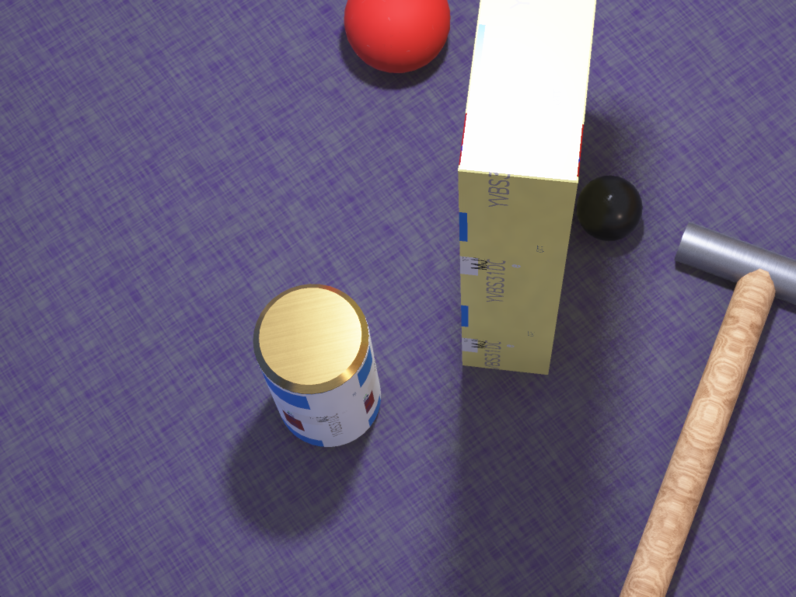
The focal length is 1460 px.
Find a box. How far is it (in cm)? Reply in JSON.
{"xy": [520, 176], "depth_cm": 67.0}
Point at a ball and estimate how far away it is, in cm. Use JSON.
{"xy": [609, 207], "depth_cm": 92.9}
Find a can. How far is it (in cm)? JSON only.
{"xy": [319, 364], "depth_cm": 81.5}
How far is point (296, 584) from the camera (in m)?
0.894
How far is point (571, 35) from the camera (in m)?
0.694
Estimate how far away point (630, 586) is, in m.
0.863
